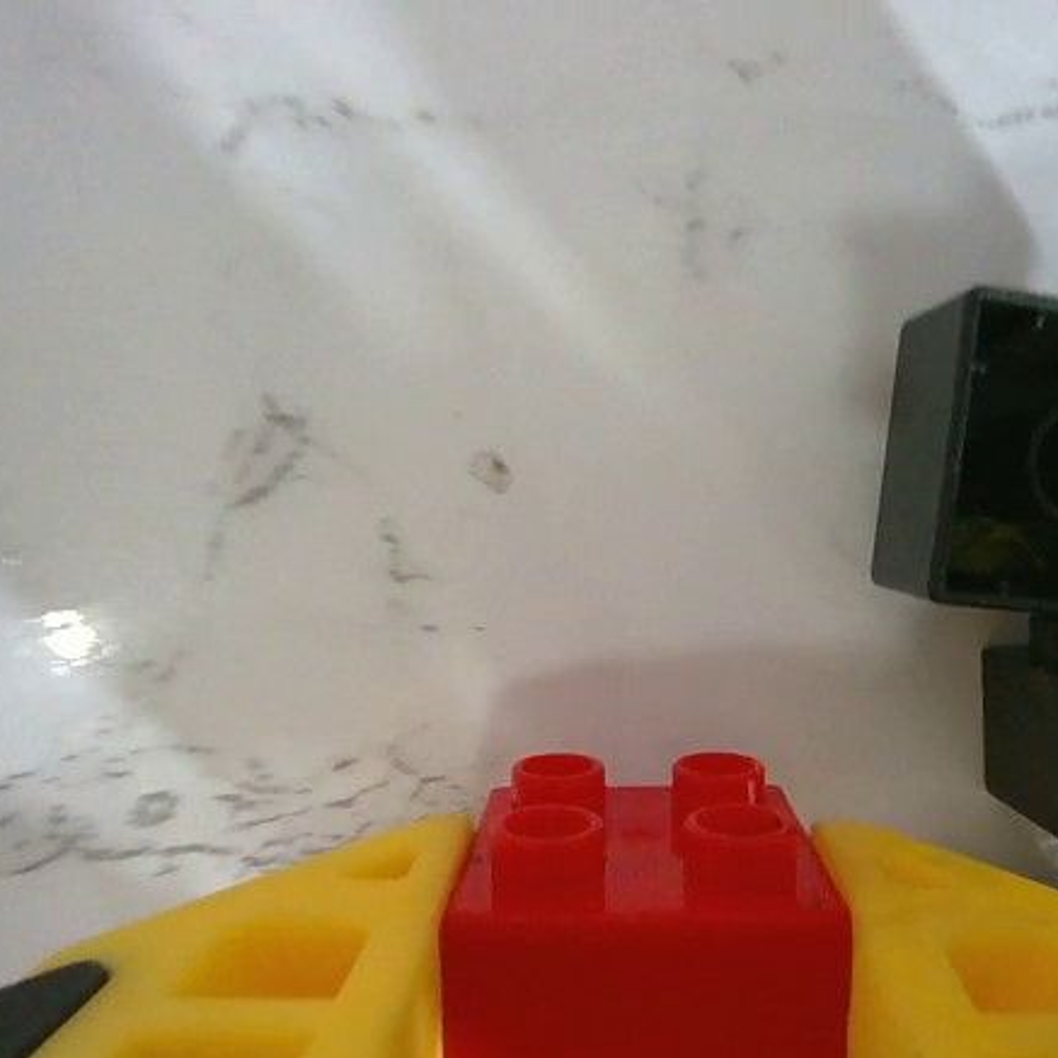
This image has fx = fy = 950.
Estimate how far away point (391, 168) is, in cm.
10.9
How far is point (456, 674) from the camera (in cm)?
11.5
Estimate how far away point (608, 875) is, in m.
0.08
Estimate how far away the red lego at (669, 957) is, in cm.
7.4
